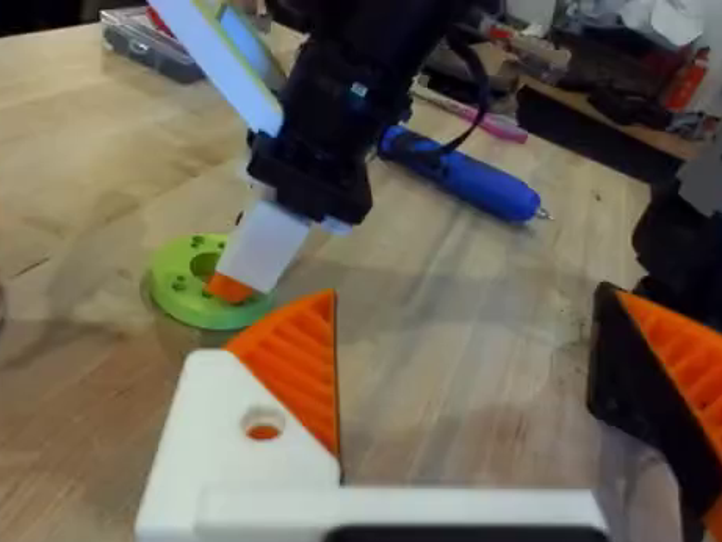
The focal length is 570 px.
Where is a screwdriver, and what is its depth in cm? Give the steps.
Position in the image: (473, 180)
Edges: (458, 196), (476, 160)
Size in the image = √((476 - 458)² + (196 - 160)²) = 40 px
True size ≈ 4.4 cm
Distance from the camera = focal length × true size / size in the image = 570 × 4.4 / 40 = 62.7 cm
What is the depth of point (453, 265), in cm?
53.3
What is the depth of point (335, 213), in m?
0.291
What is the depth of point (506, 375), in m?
0.431
